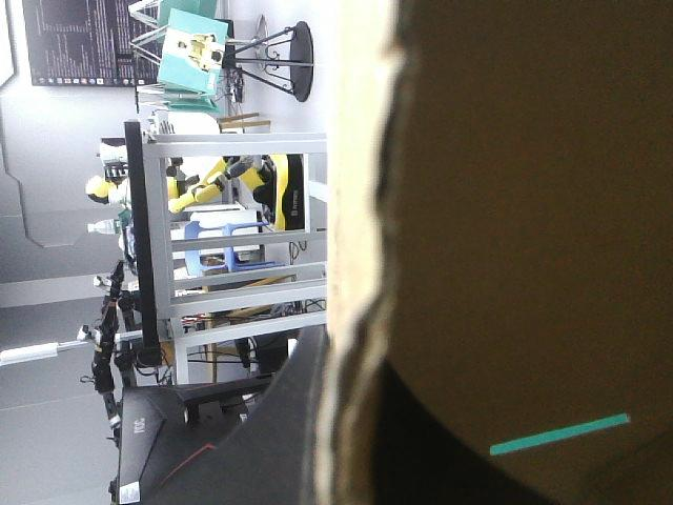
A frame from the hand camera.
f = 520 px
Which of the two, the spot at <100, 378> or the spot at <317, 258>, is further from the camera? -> The spot at <317, 258>.
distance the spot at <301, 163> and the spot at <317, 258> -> 0.66 metres.
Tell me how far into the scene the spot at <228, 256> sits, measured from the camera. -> 4.56 metres.
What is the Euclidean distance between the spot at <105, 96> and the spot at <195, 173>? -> 1.80 metres.
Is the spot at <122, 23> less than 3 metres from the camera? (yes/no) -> No.
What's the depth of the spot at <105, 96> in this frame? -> 4.74 metres.
